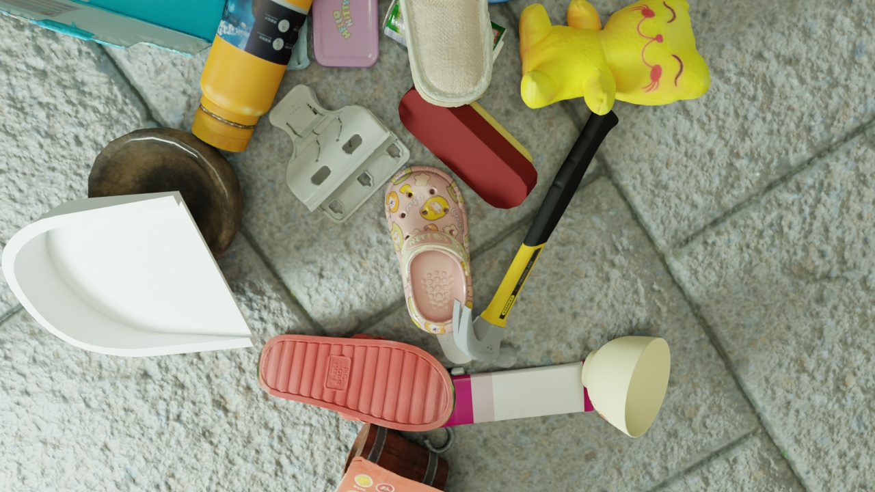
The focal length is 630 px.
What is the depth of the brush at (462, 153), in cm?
69.1
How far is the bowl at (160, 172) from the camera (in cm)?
69.8
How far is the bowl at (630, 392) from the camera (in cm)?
74.2
